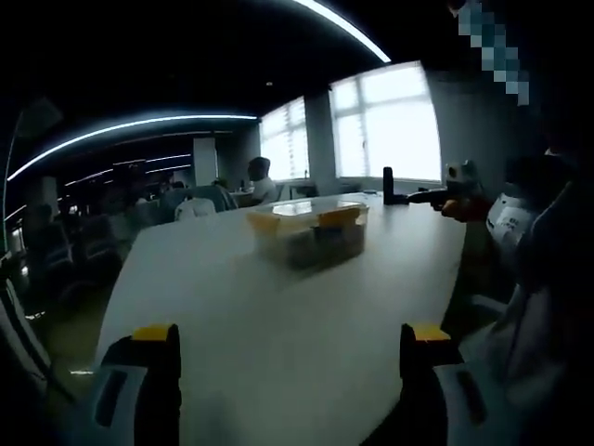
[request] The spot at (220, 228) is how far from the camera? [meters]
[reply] 0.71
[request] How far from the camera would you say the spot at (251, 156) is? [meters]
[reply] 5.11
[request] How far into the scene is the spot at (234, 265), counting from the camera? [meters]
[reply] 0.37
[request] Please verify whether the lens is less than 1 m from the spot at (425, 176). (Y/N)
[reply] N
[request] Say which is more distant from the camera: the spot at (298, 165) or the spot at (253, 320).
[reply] spot at (298, 165)
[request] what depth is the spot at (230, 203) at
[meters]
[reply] 1.43
